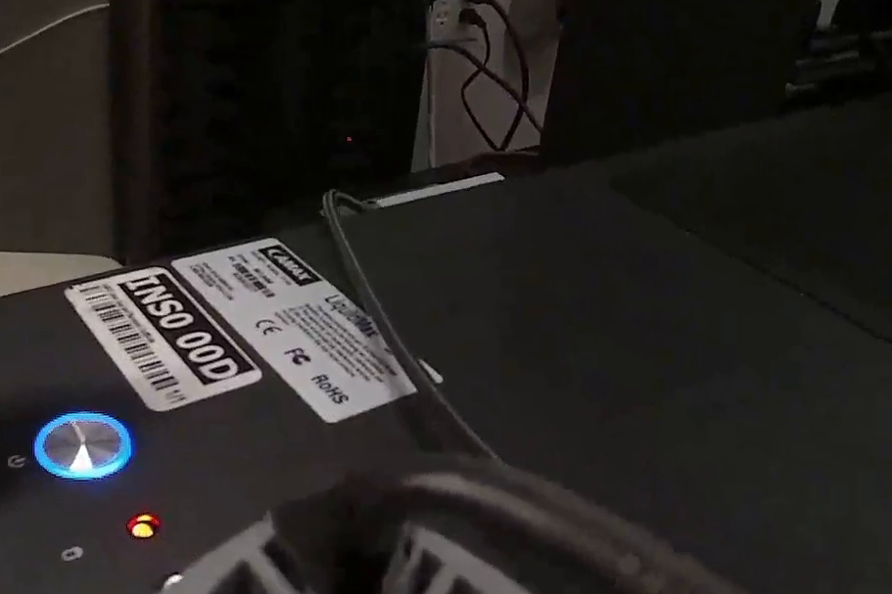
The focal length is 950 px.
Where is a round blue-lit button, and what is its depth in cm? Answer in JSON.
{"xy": [86, 446], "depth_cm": 17.3}
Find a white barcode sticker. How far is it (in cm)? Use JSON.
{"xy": [156, 332], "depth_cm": 20.7}
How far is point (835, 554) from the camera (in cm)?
16.8
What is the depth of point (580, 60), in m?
0.509
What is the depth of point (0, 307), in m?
0.209
